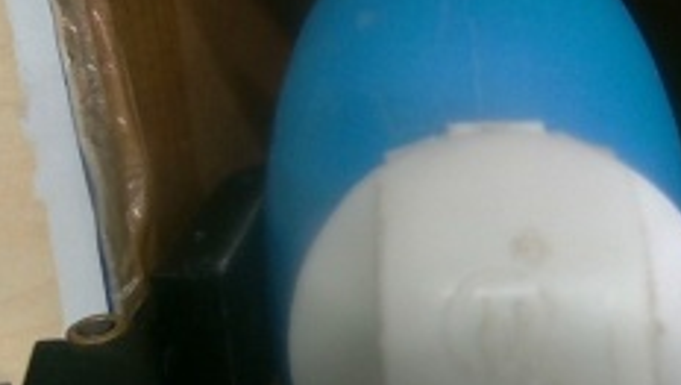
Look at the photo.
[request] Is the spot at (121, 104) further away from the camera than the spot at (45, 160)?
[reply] Nope
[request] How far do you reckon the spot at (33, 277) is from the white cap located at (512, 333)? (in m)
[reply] 0.276
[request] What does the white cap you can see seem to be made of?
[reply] It seems to be made of plastic.
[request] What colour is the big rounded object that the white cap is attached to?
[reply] It is blue.
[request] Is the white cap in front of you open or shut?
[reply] Shut
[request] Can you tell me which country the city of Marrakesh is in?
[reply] Morocco
